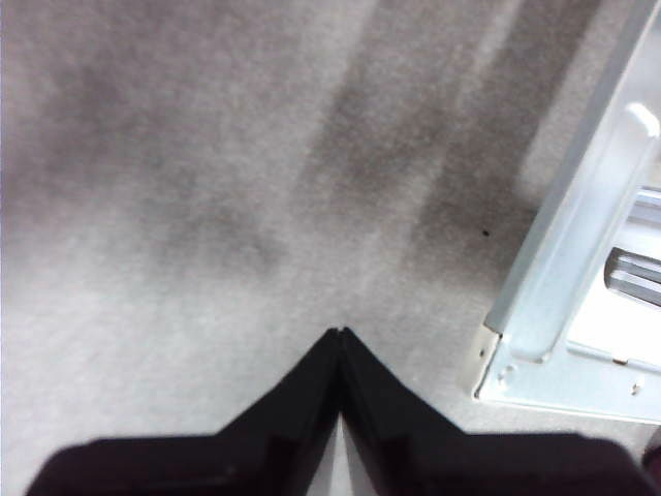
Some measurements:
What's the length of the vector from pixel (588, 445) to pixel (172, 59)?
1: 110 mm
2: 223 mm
1
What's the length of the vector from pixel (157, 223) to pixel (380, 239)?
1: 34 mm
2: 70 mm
2
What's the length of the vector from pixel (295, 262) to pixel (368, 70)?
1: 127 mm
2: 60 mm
2
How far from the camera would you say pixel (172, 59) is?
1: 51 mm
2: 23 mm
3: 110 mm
3
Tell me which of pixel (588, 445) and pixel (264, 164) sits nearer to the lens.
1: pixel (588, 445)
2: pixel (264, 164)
1
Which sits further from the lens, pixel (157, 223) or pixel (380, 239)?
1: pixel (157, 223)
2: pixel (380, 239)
2
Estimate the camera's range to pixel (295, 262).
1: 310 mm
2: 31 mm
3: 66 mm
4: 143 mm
4
